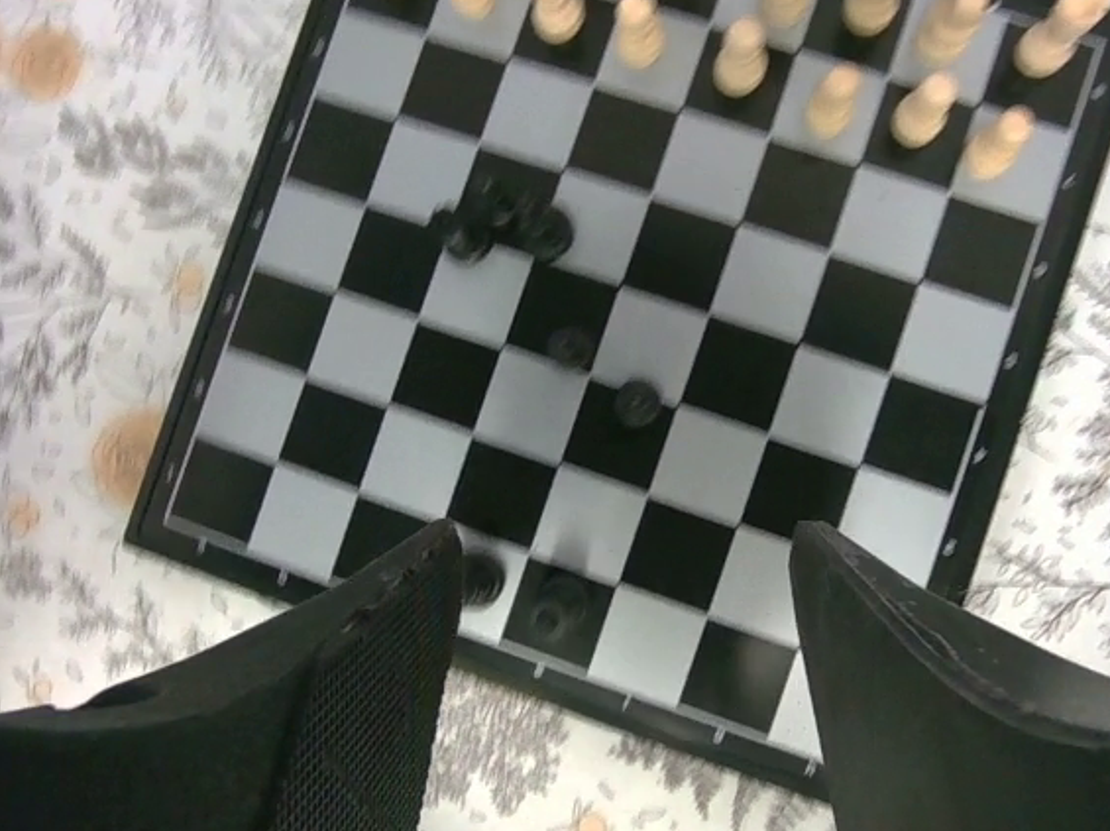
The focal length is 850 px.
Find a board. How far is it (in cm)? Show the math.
Pixel: (800, 277)
Edge pixels: (259, 156), (1017, 421)
Apparent size = √((1017 - 259)² + (421 - 156)²) = 803 px
Physical size ≈ 27.9 cm
Depth = focal length × physical size / apparent size = 850 × 27.9 / 803 = 29.5 cm
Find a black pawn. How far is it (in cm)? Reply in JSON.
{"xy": [639, 405], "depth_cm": 28.4}
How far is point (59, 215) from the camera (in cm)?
32.4
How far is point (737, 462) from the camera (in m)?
0.285
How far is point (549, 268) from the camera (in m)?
0.292
